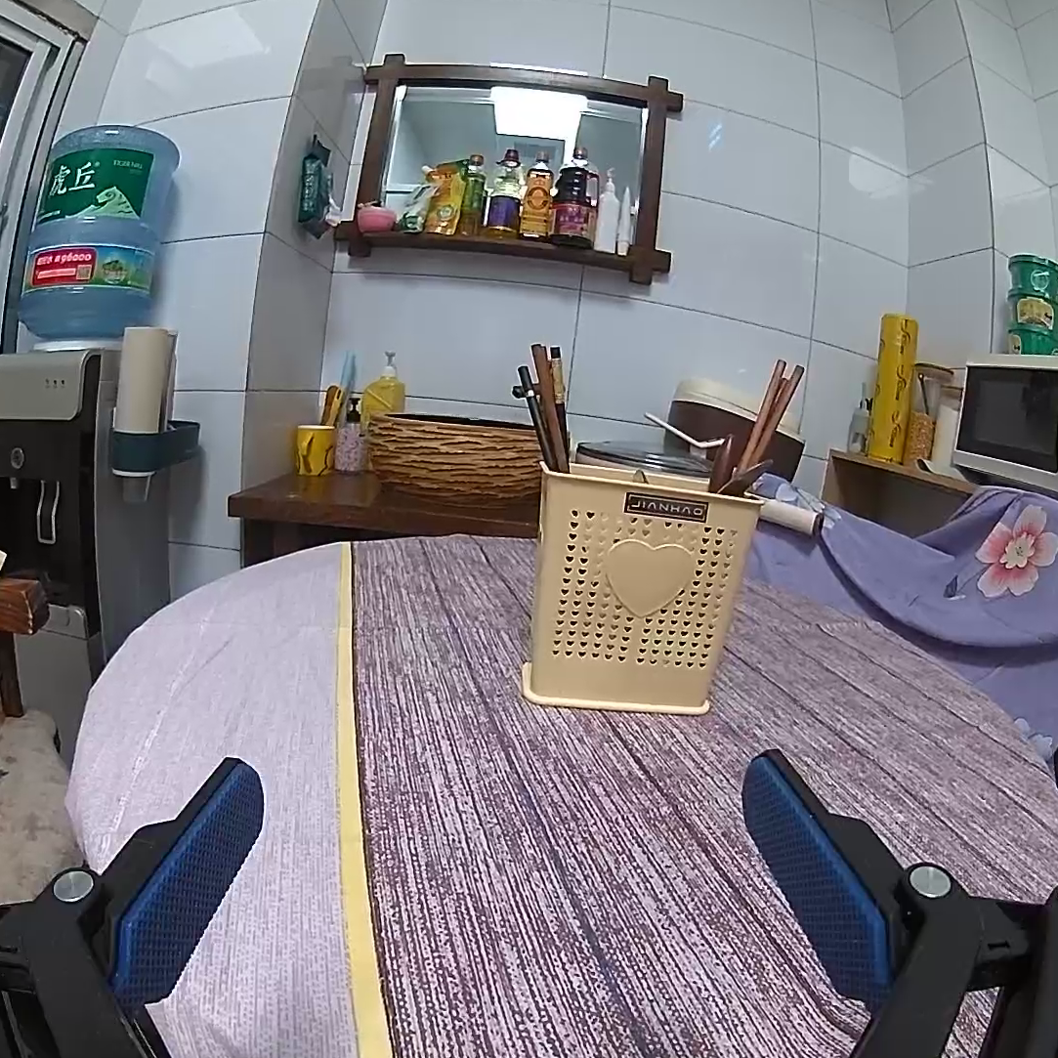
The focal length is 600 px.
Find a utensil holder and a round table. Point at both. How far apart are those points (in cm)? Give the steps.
Utensil holder: at (643, 600), depth ~ 37.6 cm
Round table: at (604, 859), depth ~ 25.9 cm
Difference across the image ~ 12.6 cm
Depth difference = 37.6 - 25.9 = 11.7 cm
Distance = sqrt(difference across the image**2 + depth difference**2) = sqrt(12.6**2 + 11.7**2) = 17.2 cm
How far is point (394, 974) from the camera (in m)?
0.18
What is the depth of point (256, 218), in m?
0.87
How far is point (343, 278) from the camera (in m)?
1.27
